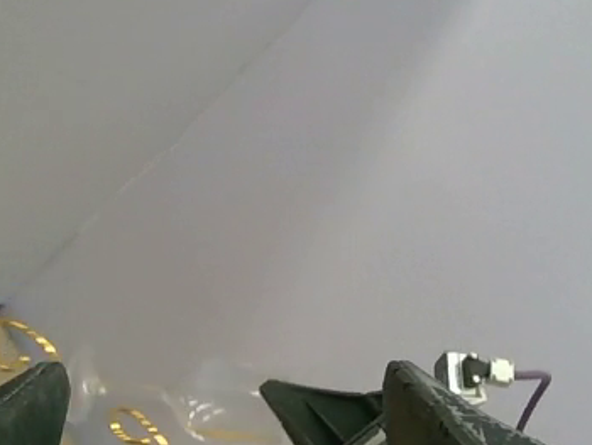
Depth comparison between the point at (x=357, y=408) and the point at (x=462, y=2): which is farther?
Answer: point at (x=462, y=2)
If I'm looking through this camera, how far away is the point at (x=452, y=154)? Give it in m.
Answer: 0.871
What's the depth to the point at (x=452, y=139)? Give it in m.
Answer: 0.873
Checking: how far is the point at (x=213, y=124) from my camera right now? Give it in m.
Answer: 0.965
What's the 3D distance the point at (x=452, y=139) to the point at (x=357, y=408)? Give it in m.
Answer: 0.474
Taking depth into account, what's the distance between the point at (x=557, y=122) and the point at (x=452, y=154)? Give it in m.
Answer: 0.131
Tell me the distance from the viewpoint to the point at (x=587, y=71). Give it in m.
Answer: 0.840
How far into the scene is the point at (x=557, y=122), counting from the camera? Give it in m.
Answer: 0.843
